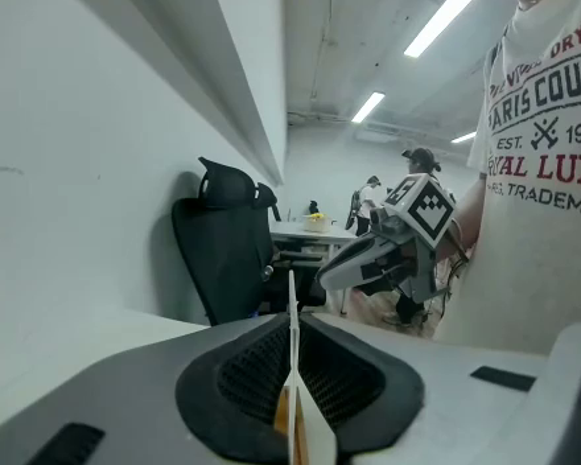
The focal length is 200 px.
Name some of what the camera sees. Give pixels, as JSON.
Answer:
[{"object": "thin white card", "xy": [293, 400]}]

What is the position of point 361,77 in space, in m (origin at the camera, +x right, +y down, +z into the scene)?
(1.144, -2.482, 2.563)

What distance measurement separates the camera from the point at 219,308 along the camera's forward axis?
0.60m

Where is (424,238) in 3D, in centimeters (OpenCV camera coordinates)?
(14.9, 0.9, 19.9)

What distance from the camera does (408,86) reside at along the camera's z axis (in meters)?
2.57

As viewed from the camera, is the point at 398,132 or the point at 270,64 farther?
the point at 398,132

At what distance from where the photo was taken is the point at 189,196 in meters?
0.65

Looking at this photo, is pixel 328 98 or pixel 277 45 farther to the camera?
pixel 328 98

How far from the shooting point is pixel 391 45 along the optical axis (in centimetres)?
176.3

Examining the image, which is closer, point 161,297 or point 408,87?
point 161,297

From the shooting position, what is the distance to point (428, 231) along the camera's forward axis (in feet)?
0.65

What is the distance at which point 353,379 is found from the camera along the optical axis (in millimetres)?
67

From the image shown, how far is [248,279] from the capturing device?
2.938 feet

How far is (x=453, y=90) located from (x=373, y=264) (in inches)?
164.04

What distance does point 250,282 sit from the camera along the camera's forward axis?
0.91 m

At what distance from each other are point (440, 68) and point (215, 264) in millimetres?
3701

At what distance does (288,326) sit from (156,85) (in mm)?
594

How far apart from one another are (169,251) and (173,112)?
1.352 feet
